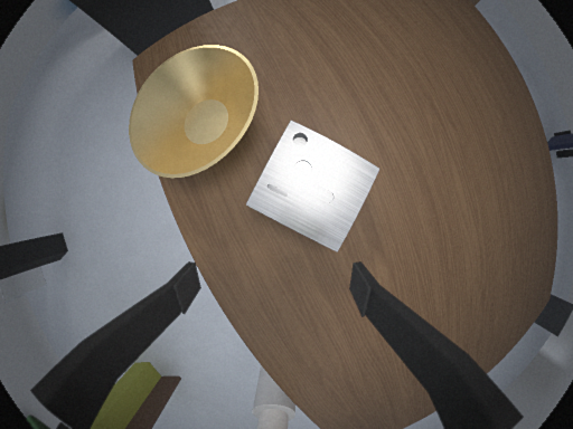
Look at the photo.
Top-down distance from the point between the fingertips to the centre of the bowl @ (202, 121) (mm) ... 190 millimeters
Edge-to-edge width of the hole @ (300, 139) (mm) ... 15 millimeters
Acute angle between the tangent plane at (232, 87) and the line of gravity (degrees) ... 37 deg
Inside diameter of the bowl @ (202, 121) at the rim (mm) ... 163 millimeters
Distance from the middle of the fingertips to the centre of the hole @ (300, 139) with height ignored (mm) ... 108 millimeters
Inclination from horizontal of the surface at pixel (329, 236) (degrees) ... 0 deg
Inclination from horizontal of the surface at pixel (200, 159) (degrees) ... 54 deg
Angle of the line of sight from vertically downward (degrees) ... 5 deg
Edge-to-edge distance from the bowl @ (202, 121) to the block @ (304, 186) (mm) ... 34 millimeters
